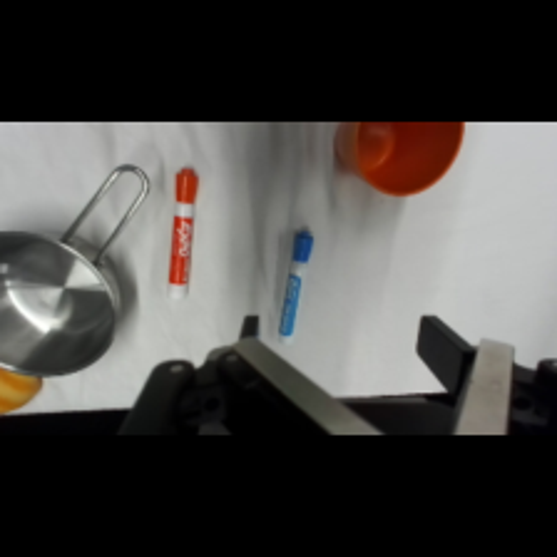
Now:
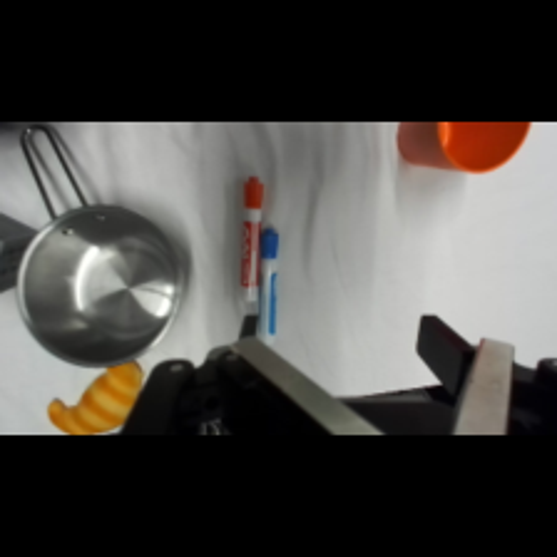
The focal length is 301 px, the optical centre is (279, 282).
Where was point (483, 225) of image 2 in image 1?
[424, 243]
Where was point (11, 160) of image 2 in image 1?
out of view
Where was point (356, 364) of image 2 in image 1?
hidden
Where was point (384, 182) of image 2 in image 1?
[320, 188]
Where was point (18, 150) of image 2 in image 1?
out of view
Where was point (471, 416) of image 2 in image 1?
on the gripper
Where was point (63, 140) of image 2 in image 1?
out of view
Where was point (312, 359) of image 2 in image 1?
hidden
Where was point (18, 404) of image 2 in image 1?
out of view
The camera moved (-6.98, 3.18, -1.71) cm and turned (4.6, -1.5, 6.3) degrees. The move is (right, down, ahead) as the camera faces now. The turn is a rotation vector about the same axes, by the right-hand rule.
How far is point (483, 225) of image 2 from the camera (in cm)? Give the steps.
In image 1: (424, 243)
Lens distortion: small
Without the rotation = (424, 243) rotated by (-4.6, 1.5, -6.3) degrees = (429, 251)
Shift in x = 429 - 483 = -54 px
Pixels from centre = 429 - 279 = 150 px
Depth = (focal length * move right - pixels from centre * move ahead) / shift = (301 * (-6.98) - 150 * (-1.71)) / (-54) = (-2100.98 - (-256.5)) / (-54) = -1844.48 / (-54) = 34.2 cm
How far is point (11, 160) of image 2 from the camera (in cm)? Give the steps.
In image 1: out of view, so can't triangulate
Estimated depth: about 25.9 cm
